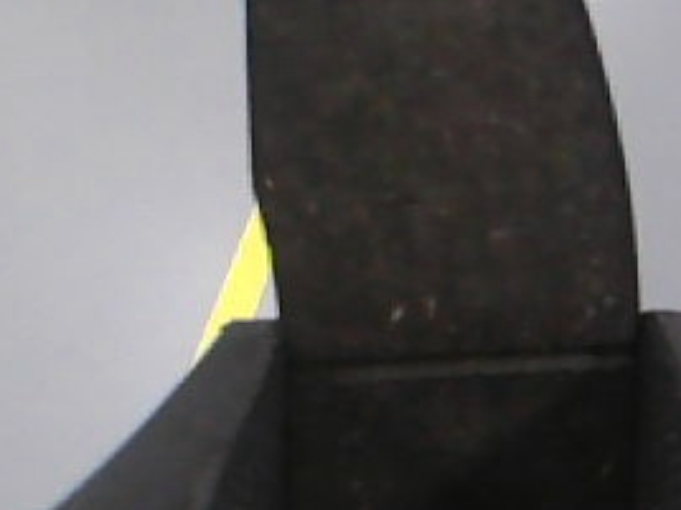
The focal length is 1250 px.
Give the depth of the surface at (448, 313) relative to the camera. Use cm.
Approx. 12.0 cm
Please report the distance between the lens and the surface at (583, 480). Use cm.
Approx. 12.4 cm
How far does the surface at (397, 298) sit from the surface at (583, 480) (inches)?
Approx. 1.0 in
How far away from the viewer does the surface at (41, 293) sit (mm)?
Approx. 1659 mm
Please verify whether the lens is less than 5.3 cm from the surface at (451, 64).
No
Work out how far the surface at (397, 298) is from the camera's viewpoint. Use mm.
Approx. 120 mm
